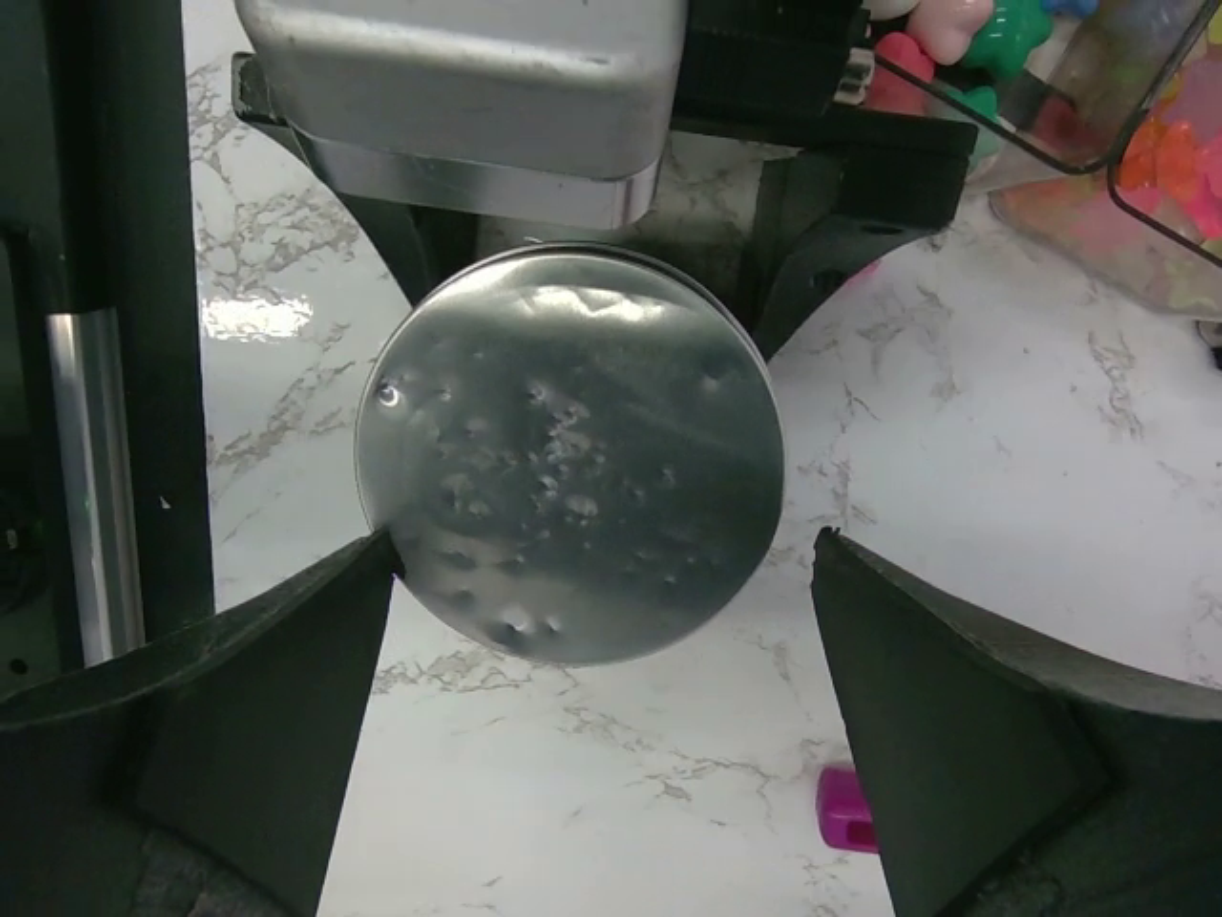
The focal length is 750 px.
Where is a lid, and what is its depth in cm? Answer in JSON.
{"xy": [569, 449], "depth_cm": 14.3}
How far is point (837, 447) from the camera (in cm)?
24.6
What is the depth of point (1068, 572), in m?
0.256
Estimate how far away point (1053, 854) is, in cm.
7.0
